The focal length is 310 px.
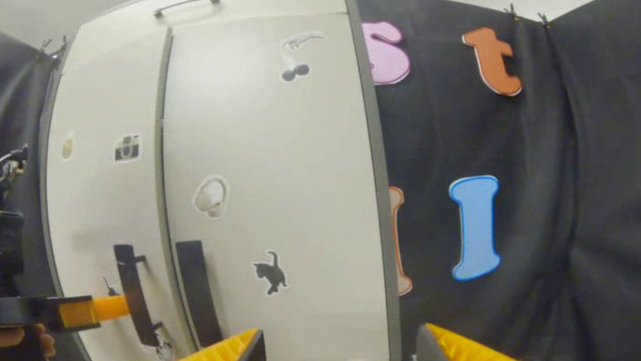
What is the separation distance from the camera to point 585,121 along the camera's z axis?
0.665 metres

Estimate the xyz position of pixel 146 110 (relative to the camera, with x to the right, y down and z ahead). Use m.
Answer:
(-0.232, -0.111, 0.348)

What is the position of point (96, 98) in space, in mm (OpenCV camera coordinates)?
(-343, -151, 355)

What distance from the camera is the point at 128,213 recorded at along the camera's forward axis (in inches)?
12.88

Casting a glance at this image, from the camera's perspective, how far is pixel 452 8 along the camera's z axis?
2.619 feet

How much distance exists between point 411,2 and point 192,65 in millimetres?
791

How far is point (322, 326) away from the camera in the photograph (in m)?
0.332

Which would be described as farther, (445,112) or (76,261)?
(445,112)

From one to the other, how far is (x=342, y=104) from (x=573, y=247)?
0.895 m

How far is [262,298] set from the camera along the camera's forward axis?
12.98 inches

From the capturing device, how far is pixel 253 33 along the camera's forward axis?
37.9 centimetres

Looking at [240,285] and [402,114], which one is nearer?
[240,285]

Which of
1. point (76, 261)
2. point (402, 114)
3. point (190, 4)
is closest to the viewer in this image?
point (76, 261)

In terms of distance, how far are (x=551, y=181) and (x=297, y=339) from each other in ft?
2.734

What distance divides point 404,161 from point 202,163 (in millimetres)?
506

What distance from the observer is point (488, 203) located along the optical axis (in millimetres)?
711

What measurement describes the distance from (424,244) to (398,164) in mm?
234

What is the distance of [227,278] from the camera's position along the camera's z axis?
329 millimetres

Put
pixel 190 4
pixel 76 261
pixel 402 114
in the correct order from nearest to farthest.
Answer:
pixel 76 261 → pixel 190 4 → pixel 402 114

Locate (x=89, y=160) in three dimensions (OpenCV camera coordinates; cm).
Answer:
(-32.8, -4.1, 33.8)

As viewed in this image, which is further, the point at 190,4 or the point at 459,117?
the point at 459,117

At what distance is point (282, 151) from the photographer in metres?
0.354

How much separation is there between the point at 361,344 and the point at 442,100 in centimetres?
68.1
